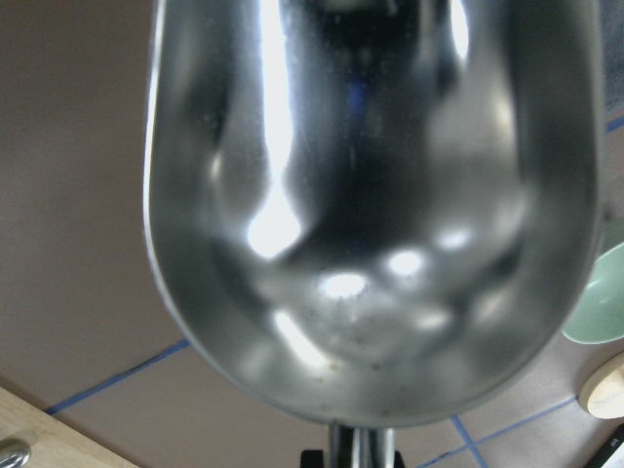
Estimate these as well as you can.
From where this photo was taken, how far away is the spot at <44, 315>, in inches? About 14.6 inches.
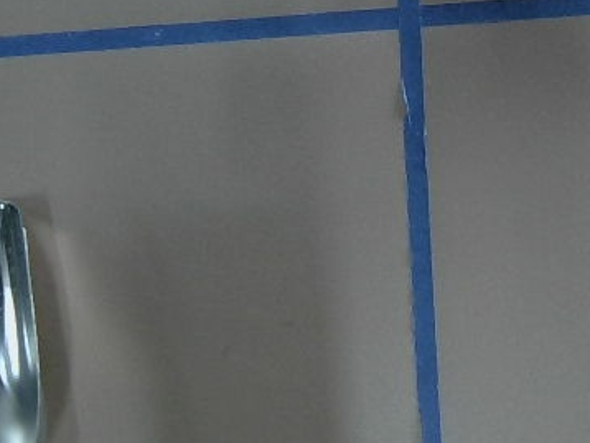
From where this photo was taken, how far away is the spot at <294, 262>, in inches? About 14.0 inches.
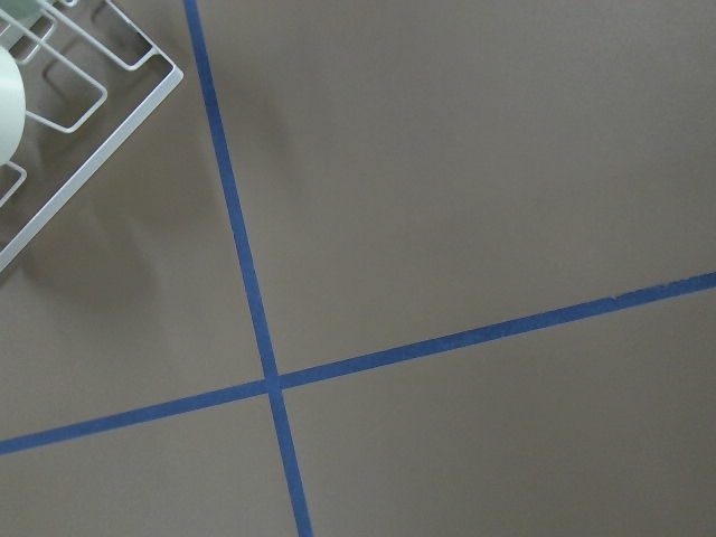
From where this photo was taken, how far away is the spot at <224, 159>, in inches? About 14.9 inches.
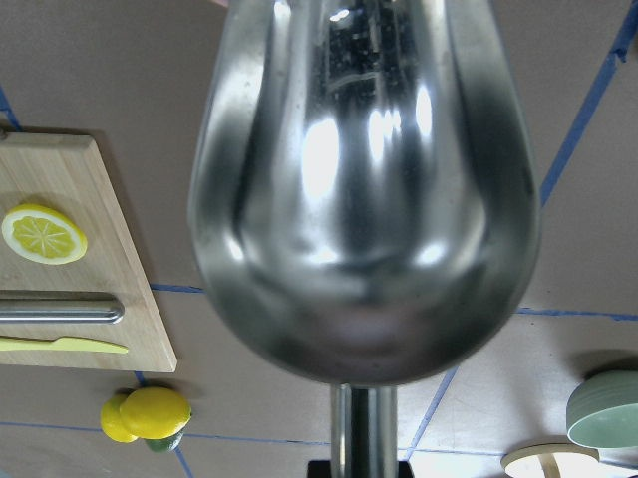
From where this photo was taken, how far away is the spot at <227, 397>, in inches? About 25.3 inches.
